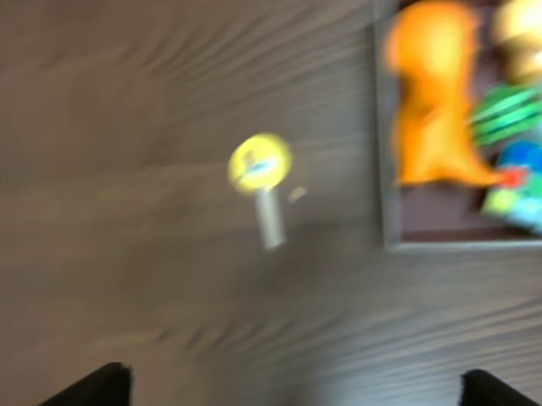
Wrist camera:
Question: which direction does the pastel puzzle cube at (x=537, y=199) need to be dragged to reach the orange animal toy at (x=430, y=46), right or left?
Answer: left

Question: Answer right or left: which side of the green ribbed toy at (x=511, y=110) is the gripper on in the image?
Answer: left

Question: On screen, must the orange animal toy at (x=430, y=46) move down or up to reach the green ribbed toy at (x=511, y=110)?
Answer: down

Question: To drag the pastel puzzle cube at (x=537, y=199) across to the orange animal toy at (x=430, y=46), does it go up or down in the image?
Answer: up

